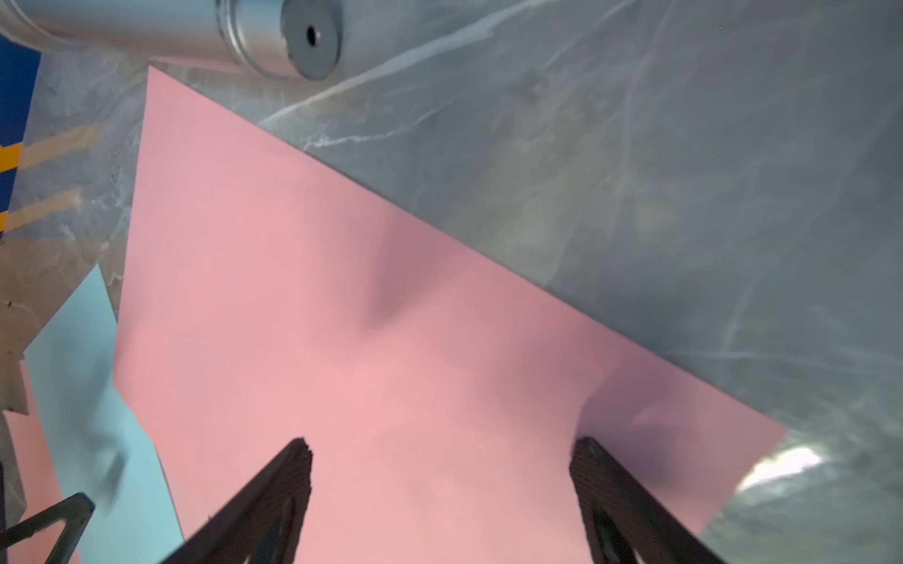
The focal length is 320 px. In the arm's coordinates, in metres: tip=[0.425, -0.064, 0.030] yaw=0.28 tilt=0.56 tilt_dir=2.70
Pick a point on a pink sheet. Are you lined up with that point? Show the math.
Pink sheet: at (315, 320)
Going straight down, the gripper lands at: (469, 419)
Error right in the picture ≈ -0.074 m
Error up in the picture ≈ 0.026 m
Picture right, in the arm's axes = (cos(yaw), sin(yaw)) = (cos(0.28), sin(0.28)) = (0.961, 0.276)
Picture up, in the arm's axes = (-sin(yaw), cos(yaw)) = (-0.276, 0.961)
Move = error right · picture right + error up · picture up = -0.074 · (0.961, 0.276) + 0.026 · (-0.276, 0.961) = (-0.078, 0.005) m
Target = tip + move = (0.425, -0.064) + (-0.078, 0.005) = (0.347, -0.059) m
Length of the move = √((-0.078)² + 0.005²) = 0.078 m
Lined up (within 0.02 m)? 0.078 ≥ 0.02, so no
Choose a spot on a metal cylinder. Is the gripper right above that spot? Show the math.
Metal cylinder: at (268, 38)
Going straight down, the gripper lands at: (469, 419)
Error right in the picture ≈ -0.061 m
Error up in the picture ≈ 0.121 m
Picture right, in the arm's axes = (cos(yaw), sin(yaw)) = (cos(0.28), sin(0.28)) = (0.961, 0.276)
Picture up, in the arm's axes = (-sin(yaw), cos(yaw)) = (-0.276, 0.961)
Move = error right · picture right + error up · picture up = -0.061 · (0.961, 0.276) + 0.121 · (-0.276, 0.961) = (-0.092, 0.099) m
Target = tip + move = (0.425, -0.064) + (-0.092, 0.099) = (0.333, 0.035) m
Length of the move = √((-0.092)² + 0.099²) = 0.135 m
Lined up (within 0.02 m)? 0.135 ≥ 0.02, so no
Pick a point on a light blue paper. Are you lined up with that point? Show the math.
Light blue paper: at (101, 447)
Going straight down, the gripper lands at: (469, 419)
Error right in the picture ≈ -0.315 m
Error up in the picture ≈ -0.099 m
Picture right, in the arm's axes = (cos(yaw), sin(yaw)) = (cos(0.28), sin(0.28)) = (0.961, 0.276)
Picture up, in the arm's axes = (-sin(yaw), cos(yaw)) = (-0.276, 0.961)
Move = error right · picture right + error up · picture up = -0.315 · (0.961, 0.276) + (-0.099) · (-0.276, 0.961) = (-0.275, -0.182) m
Target = tip + move = (0.425, -0.064) + (-0.275, -0.182) = (0.150, -0.246) m
Length of the move = √((-0.275)² + (-0.182)²) = 0.330 m
Lined up (within 0.02 m)? 0.330 ≥ 0.02, so no
